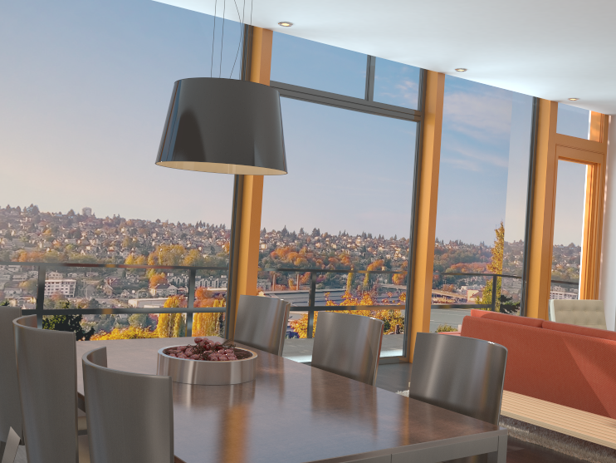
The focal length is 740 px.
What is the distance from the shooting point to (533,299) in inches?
357

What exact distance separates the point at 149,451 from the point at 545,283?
25.9ft

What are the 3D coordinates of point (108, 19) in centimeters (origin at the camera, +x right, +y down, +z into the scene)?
(-162, -172, 599)

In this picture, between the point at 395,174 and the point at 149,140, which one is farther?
the point at 395,174

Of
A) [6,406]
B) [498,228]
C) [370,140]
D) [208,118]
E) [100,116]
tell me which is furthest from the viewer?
[498,228]

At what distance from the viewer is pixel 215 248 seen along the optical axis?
663 cm

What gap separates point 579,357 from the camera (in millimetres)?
4688

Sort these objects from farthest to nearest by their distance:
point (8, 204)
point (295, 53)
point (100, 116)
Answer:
point (295, 53), point (100, 116), point (8, 204)

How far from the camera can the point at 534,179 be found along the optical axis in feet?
30.0

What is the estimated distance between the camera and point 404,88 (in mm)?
7871

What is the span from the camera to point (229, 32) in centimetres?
662

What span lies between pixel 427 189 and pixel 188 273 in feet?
9.37

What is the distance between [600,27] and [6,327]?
503 centimetres

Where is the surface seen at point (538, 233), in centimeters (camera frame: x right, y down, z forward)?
(285, 2, 906)

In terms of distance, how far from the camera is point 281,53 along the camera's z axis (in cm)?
695

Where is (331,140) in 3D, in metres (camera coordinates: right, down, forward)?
(0.24, -0.90, 7.33)

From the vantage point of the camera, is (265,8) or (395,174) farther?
(395,174)

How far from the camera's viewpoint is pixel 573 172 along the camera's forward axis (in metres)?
9.50

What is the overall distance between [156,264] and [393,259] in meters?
2.71

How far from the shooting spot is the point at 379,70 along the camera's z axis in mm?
7661

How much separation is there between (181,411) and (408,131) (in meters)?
5.85

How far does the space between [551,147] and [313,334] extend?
4.02 metres

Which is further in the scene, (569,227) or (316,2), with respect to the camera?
(569,227)
